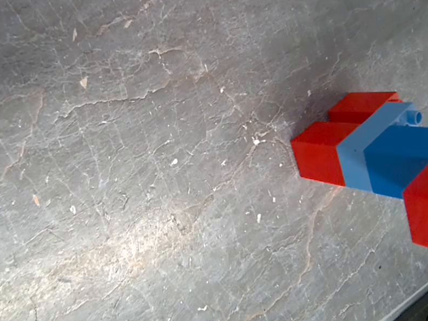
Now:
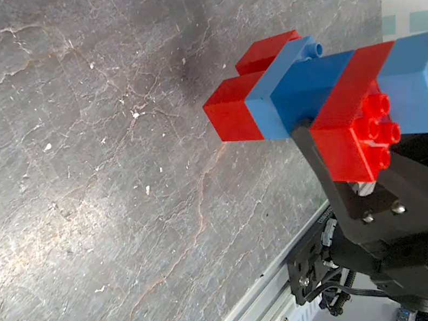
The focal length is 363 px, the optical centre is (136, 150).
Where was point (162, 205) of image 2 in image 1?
[271, 236]
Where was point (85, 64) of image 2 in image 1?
[216, 88]
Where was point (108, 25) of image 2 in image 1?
[241, 52]
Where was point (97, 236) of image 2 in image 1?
[206, 255]
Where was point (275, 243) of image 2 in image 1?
[385, 300]
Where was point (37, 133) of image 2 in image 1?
[166, 147]
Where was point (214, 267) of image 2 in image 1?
[316, 311]
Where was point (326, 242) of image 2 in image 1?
out of view
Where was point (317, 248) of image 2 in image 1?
out of view
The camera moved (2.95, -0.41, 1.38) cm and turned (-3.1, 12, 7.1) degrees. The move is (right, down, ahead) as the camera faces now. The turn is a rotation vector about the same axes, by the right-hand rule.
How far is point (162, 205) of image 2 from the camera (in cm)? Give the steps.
In image 1: (271, 236)
Lens distortion: small, but non-square pixels can throw off triangulation
Depth ≈ 29.1 cm
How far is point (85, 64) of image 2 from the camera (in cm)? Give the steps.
In image 1: (216, 88)
Lens distortion: small, but non-square pixels can throw off triangulation
Depth ≈ 23.6 cm
